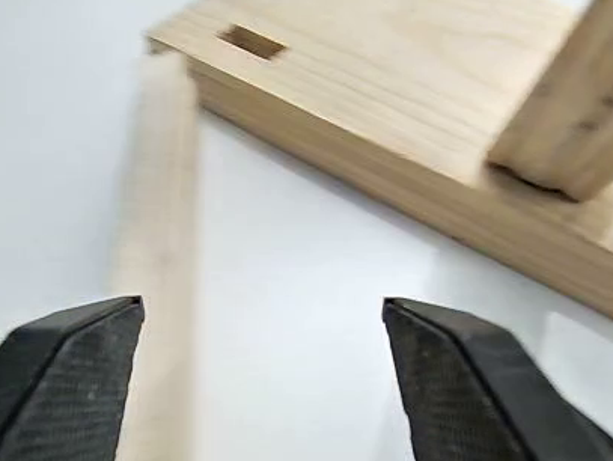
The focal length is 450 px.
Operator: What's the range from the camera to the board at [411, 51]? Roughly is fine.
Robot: ~22 cm
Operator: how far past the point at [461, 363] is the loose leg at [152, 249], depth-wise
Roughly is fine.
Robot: ~10 cm
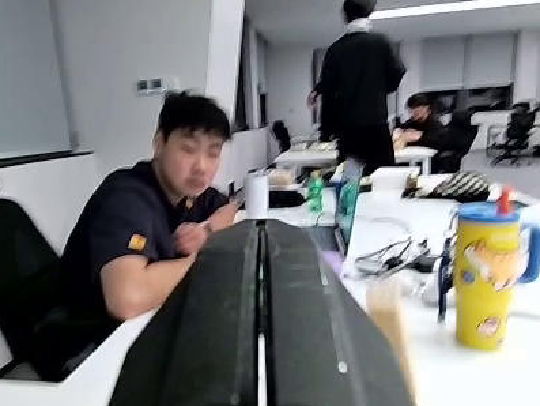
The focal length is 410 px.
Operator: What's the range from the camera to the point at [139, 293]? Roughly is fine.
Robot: ~78 cm
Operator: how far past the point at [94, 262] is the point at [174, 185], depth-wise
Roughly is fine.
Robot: ~22 cm
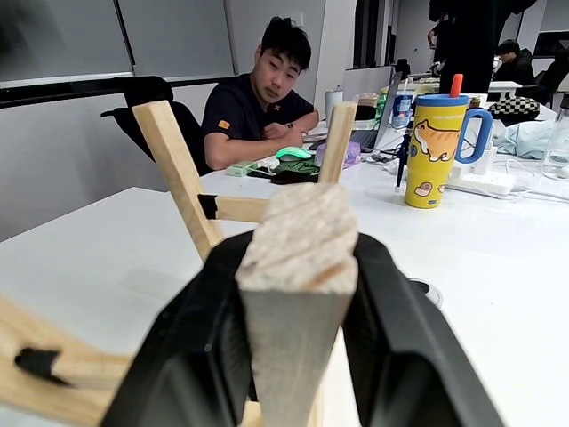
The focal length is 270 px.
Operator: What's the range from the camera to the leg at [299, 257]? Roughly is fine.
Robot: ~6 cm
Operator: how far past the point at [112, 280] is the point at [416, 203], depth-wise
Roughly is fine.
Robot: ~15 cm
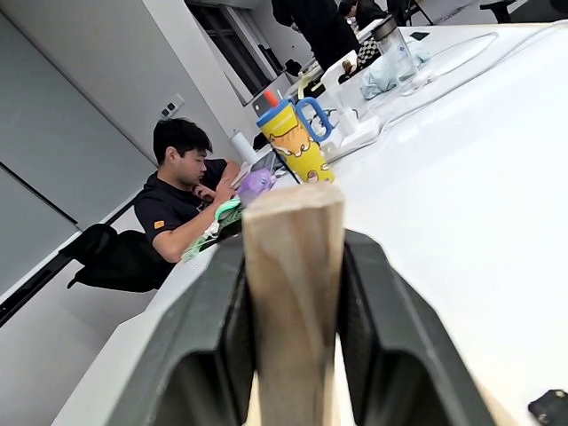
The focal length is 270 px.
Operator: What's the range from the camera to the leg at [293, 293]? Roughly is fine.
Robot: ~7 cm
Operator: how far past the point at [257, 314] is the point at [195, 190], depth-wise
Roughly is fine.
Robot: ~109 cm
